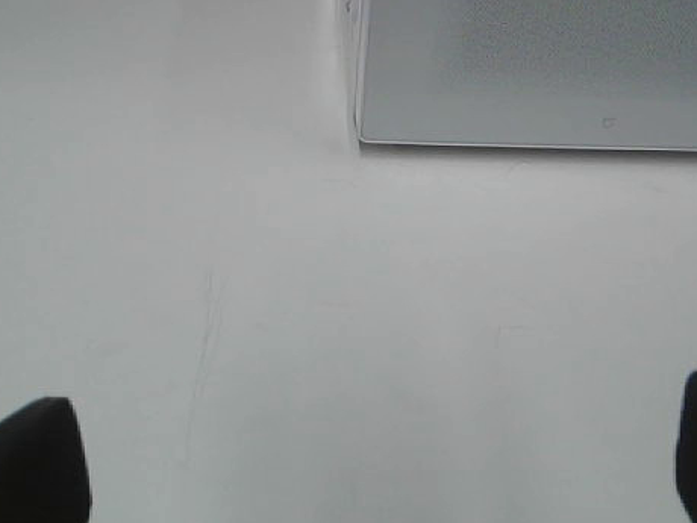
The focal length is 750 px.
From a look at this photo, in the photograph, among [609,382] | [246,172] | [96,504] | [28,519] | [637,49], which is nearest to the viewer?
[28,519]

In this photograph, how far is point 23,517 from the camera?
0.10 meters

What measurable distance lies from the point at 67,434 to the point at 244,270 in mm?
345

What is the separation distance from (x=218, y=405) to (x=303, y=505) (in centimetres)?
7.1

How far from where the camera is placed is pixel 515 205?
50.7 cm

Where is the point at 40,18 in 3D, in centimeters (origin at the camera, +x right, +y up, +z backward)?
(-24.6, 19.4, -61.7)

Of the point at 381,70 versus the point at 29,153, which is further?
the point at 29,153

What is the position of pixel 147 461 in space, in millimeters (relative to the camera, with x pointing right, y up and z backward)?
(-99, -99, -379)

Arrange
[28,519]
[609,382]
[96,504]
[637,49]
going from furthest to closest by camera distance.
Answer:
1. [637,49]
2. [609,382]
3. [96,504]
4. [28,519]

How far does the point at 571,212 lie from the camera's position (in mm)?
505

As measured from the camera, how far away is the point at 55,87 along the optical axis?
0.56 meters

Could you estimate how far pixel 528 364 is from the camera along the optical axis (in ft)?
1.40

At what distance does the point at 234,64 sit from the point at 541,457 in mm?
380

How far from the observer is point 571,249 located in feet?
1.59

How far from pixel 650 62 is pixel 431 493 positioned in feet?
1.01

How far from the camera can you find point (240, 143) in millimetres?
534

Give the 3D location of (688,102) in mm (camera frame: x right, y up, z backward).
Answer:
(233, 109, -504)

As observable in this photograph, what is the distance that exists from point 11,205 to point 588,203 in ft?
1.24

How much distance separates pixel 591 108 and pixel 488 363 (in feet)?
0.67

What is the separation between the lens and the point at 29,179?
501 millimetres

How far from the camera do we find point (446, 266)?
47.0cm

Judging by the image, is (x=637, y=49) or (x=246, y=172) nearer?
(x=637, y=49)

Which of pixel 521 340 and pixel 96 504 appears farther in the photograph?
pixel 521 340
